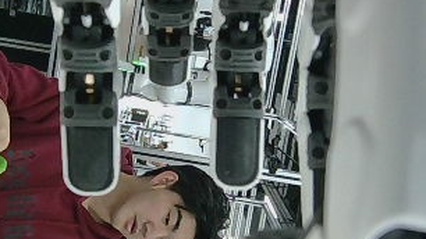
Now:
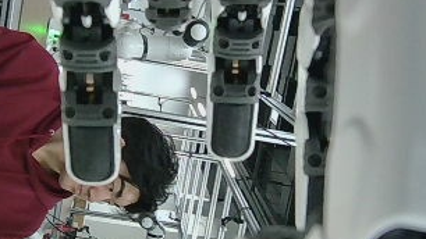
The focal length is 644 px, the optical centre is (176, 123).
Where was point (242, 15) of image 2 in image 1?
moved
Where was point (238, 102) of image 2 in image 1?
moved
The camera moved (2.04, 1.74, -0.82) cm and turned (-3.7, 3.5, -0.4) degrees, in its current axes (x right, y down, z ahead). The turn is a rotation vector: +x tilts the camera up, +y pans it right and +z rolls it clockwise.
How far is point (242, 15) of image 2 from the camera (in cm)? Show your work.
In image 1: it moved, so can't triangulate
Estimated depth ≈ 19.9 cm
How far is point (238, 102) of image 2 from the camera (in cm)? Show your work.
In image 1: it moved, so can't triangulate
Estimated depth ≈ 22.4 cm
